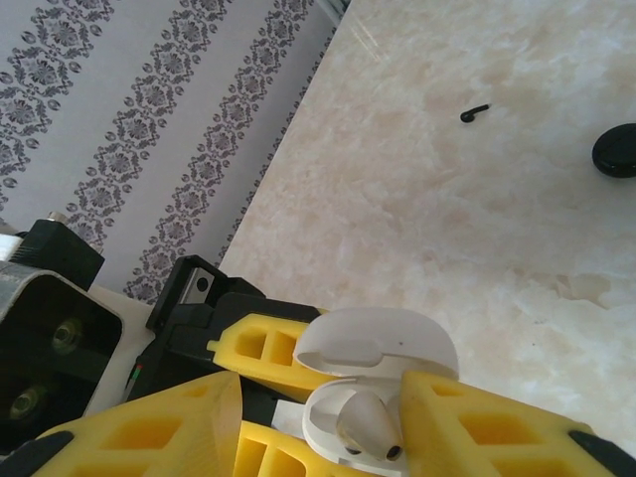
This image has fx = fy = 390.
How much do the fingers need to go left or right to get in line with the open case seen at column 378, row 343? I'd say 1.4 centimetres to the right.
